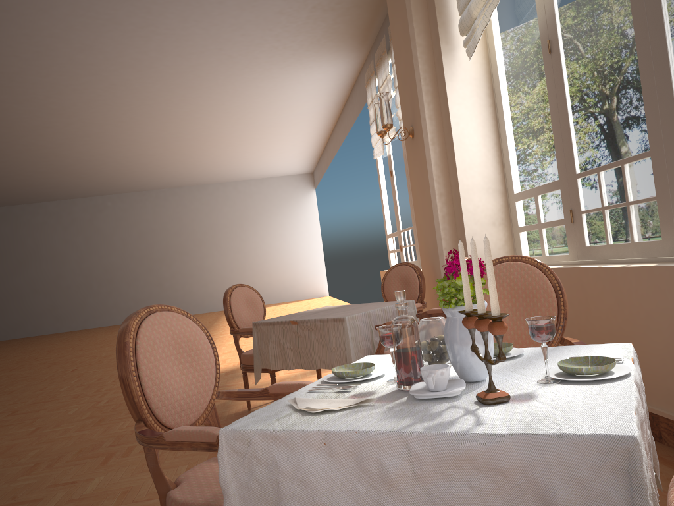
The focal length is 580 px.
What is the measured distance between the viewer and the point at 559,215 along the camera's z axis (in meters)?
3.57

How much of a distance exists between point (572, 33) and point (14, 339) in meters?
18.1

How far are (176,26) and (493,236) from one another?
4.78m

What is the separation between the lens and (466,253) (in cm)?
422

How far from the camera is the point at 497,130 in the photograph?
4.25 metres

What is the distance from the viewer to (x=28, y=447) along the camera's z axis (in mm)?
4037

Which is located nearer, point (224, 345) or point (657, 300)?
point (657, 300)

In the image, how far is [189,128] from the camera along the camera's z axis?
11.4 meters

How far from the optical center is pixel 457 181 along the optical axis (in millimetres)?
4233

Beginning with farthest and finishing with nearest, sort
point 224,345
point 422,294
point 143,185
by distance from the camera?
point 143,185 → point 224,345 → point 422,294

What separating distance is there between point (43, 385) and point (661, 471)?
667cm

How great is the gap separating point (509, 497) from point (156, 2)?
654 centimetres

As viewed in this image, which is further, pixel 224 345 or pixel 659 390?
pixel 224 345

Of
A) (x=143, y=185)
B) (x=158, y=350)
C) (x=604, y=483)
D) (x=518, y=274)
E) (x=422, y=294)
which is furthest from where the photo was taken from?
(x=143, y=185)

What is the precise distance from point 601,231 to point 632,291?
0.55m

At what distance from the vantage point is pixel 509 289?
2173 mm

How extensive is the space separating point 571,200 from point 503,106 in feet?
3.51

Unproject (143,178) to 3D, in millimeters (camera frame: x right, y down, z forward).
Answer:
(-5295, -2242, 15998)

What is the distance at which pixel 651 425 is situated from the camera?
2.67m

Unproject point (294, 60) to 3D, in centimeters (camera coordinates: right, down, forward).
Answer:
(-62, -290, 849)

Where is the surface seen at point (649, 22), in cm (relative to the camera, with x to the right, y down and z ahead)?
(137, -104, 257)

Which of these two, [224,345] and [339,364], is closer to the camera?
[339,364]

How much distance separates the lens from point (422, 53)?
4385 millimetres
